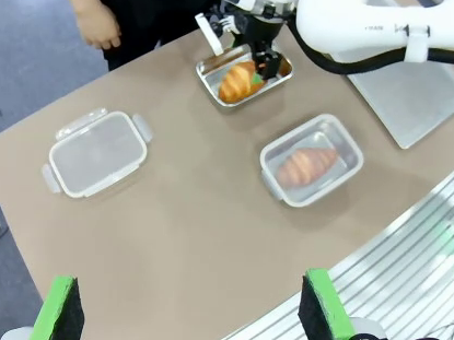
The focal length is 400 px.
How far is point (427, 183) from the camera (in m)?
0.777
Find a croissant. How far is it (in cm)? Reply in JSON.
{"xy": [306, 164], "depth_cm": 74.9}
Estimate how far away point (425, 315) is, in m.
0.819
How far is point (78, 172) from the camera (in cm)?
78.0
